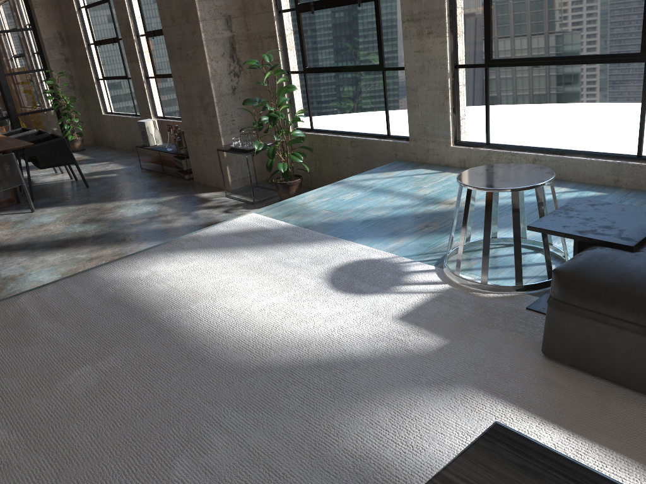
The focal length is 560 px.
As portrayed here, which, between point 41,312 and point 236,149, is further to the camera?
point 236,149

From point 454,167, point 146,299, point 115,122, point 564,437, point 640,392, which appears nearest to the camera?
point 564,437

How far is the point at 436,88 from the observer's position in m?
4.64

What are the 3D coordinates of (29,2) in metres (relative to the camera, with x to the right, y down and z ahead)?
(-5.54, -4.53, 10.55)

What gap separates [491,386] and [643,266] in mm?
640

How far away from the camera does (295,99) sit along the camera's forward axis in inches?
245

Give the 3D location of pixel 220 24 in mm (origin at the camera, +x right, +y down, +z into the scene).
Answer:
(-1132, -2407, 6179)

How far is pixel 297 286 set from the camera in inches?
114

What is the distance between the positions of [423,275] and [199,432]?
4.64 feet

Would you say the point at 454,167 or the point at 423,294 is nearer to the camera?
the point at 423,294

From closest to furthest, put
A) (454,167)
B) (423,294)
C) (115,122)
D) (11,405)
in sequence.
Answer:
(11,405) → (423,294) → (454,167) → (115,122)

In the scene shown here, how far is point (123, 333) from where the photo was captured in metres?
2.65

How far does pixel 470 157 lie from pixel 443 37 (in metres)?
0.98

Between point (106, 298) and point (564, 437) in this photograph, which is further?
point (106, 298)

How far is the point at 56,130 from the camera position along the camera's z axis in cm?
1137

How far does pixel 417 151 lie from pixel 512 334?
301cm

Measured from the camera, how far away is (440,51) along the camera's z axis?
14.8ft

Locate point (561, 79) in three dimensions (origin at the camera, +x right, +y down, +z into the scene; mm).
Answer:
(1662, -1133, 3903)

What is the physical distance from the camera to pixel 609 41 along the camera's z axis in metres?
3.59

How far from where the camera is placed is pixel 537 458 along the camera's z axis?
48.0 inches

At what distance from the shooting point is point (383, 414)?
1.89 meters

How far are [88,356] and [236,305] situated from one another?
71cm

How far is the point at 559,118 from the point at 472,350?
251 centimetres
